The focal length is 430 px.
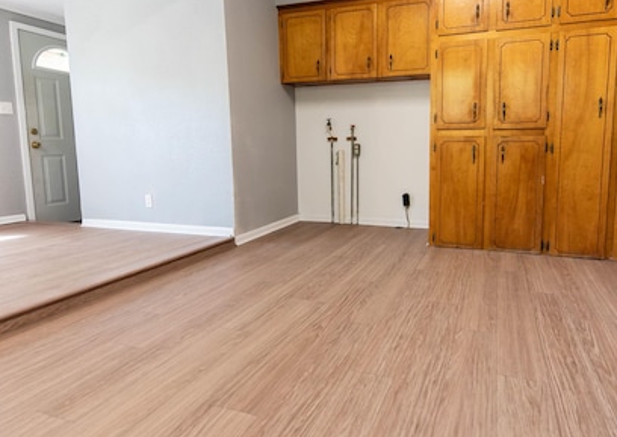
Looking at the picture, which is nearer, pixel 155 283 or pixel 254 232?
pixel 155 283

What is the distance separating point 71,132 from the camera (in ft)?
18.7

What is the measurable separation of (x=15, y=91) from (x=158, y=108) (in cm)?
223

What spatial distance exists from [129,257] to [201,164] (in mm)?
1114

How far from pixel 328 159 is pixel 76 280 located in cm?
289

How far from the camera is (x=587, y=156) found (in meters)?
3.23

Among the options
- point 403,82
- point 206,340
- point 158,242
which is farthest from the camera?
point 403,82

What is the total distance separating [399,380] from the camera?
1683mm

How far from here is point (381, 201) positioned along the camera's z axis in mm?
4680

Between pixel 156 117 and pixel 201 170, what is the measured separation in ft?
2.37

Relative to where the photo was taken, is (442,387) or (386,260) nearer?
(442,387)

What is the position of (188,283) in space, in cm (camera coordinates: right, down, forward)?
(-81, 43, 290)

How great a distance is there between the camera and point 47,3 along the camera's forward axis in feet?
15.6

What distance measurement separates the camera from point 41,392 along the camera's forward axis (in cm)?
164

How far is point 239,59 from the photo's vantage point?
3804 millimetres

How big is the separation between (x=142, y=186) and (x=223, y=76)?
1417mm

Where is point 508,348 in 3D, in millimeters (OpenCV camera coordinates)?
(871, 563, 1924)

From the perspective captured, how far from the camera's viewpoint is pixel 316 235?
4.27 m

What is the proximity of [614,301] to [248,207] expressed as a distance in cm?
284

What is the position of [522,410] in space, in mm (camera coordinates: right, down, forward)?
(715, 640, 1489)

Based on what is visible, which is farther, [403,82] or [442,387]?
[403,82]

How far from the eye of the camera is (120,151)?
4310 mm

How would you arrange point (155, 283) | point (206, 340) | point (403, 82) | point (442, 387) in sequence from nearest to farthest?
1. point (442, 387)
2. point (206, 340)
3. point (155, 283)
4. point (403, 82)
